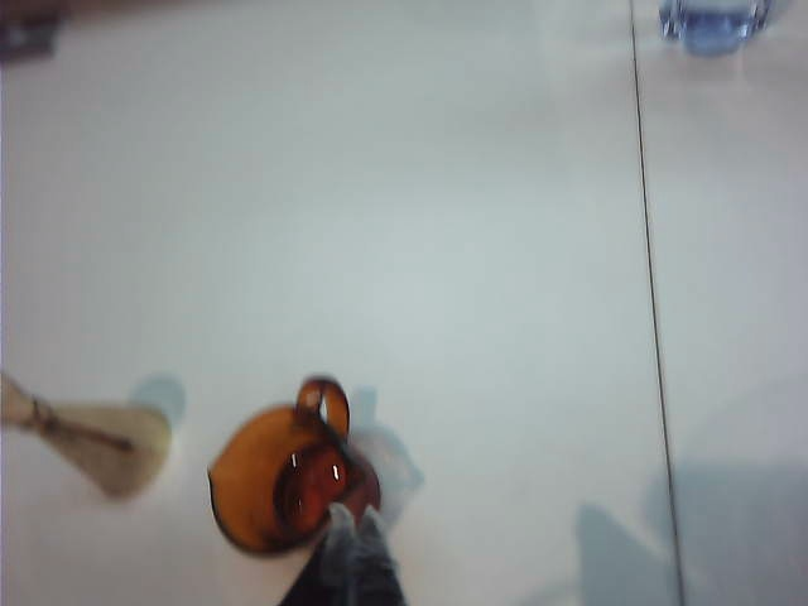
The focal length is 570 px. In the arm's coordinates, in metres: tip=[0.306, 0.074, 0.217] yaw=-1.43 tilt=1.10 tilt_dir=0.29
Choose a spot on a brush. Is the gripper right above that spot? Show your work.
Brush: at (89, 436)
Where the gripper would land: (515, 595)
Offset right in the image ~ -0.205 m
Offset up in the image ~ 0.069 m
Image right, in the arm's axes = (cos(yaw), sin(yaw)) = (cos(-1.43), sin(-1.43)) = (0.140, -0.990)
Image up, in the arm's axes = (-sin(yaw), cos(yaw)) = (0.990, 0.140)
Move = offset right * image right + offset up * image up = -0.205 * (0.140, -0.990) + 0.069 * (0.990, 0.140) = (0.040, 0.213) m
New position = tip + move = (0.306, 0.074) + (0.040, 0.213) = (0.346, 0.287) m
Distance to move = sqrt(0.040**2 + 0.213**2) = 0.217 m
Lined up (within 0.02 m)? 0.217 >= 0.02, so no
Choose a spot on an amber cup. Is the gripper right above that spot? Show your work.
Amber cup: at (284, 485)
Where the gripper would land: (515, 595)
Offset right in the image ~ -0.105 m
Offset up in the image ~ 0.045 m
Image right, in the arm's axes = (cos(yaw), sin(yaw)) = (cos(-1.43), sin(-1.43)) = (0.140, -0.990)
Image up, in the arm's axes = (-sin(yaw), cos(yaw)) = (0.990, 0.140)
Move = offset right * image right + offset up * image up = -0.105 * (0.140, -0.990) + 0.045 * (0.990, 0.140) = (0.030, 0.110) m
New position = tip + move = (0.306, 0.074) + (0.030, 0.110) = (0.336, 0.184) m
Distance to move = sqrt(0.030**2 + 0.110**2) = 0.114 m
Lined up (within 0.02 m)? 0.114 >= 0.02, so no
